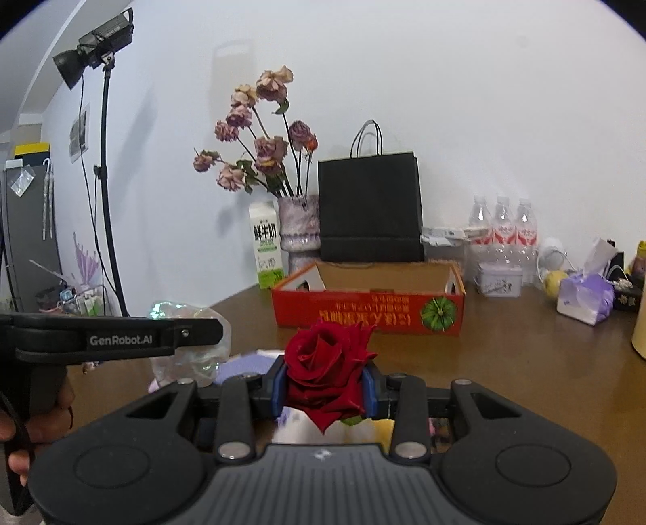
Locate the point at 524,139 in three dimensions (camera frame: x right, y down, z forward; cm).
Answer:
(51.5, -39.0, 57.1)

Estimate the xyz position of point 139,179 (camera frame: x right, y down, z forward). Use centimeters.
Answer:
(-88.1, -53.1, 116.0)

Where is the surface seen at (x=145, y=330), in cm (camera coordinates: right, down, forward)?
(-8.2, 1.8, 12.0)

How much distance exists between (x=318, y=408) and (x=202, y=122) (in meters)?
1.167

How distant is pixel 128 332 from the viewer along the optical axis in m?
0.112

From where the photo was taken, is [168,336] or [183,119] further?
[183,119]

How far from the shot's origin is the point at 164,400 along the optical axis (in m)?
0.077

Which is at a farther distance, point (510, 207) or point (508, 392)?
point (510, 207)

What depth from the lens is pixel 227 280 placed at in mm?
1088

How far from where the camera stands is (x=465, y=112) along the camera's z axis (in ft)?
2.018

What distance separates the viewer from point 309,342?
0.122 m

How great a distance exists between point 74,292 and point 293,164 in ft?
6.189

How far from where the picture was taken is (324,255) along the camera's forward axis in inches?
30.57

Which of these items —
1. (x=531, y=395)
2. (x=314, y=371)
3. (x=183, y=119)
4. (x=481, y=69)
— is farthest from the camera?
(x=183, y=119)

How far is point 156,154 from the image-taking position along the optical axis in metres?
1.075

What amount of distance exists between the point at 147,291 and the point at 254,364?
50.59 inches

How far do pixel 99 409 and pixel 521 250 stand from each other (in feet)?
2.934

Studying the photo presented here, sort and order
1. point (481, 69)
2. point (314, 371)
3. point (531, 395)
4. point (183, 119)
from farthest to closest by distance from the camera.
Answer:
point (183, 119) → point (481, 69) → point (531, 395) → point (314, 371)

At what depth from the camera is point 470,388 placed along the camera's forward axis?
8.2cm

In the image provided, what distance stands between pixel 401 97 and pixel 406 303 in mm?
589

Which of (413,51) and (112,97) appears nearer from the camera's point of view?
(413,51)

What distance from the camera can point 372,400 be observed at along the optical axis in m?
0.097

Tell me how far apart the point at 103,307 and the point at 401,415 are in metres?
1.984
